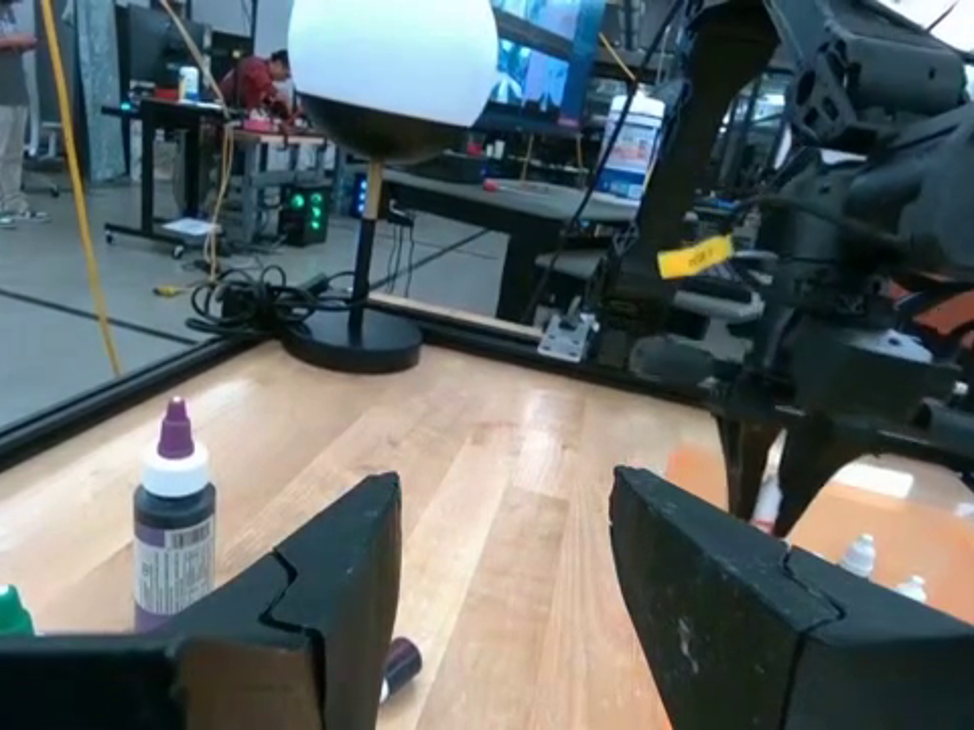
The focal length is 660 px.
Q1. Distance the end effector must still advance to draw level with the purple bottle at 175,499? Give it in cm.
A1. Looks like 14.5 cm.

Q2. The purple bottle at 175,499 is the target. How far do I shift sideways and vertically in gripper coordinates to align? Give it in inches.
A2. Move the gripper 4.8 in left and 3.5 in down.

